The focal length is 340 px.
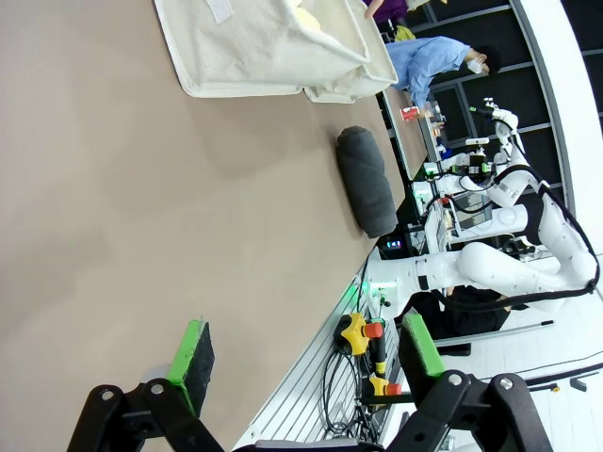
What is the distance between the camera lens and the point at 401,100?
90.05 inches

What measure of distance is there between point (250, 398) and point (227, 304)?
0.099 m

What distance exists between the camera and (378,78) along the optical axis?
1.890ft

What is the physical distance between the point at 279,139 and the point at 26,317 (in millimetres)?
379

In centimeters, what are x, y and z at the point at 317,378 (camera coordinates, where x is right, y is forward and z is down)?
(3.7, 69.6, 31.9)

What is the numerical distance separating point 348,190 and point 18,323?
56.7 centimetres

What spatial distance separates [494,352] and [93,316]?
3.632m

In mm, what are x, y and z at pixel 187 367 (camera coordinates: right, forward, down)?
(-39, 105, 46)

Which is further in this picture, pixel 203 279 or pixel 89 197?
pixel 203 279

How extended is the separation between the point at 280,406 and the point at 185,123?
50.6 cm

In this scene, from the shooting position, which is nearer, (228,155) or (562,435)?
(228,155)

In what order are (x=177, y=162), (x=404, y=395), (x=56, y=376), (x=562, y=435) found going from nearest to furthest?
(x=56, y=376) → (x=177, y=162) → (x=404, y=395) → (x=562, y=435)

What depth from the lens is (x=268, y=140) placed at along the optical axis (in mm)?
436

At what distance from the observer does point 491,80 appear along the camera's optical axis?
142.85 inches

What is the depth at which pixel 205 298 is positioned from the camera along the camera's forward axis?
0.957ft

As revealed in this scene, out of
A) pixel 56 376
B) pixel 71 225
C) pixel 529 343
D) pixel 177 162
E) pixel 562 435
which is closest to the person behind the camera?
pixel 56 376

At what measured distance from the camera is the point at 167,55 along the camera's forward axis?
0.972 feet

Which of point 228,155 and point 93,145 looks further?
point 228,155

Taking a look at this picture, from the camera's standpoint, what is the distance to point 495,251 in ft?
2.779

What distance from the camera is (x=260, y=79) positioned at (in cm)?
35.1

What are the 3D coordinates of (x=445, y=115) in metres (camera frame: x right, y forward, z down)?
(1.980, 4.231, -1.593)

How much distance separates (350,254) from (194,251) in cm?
35.8

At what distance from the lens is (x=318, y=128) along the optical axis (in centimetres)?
58.7
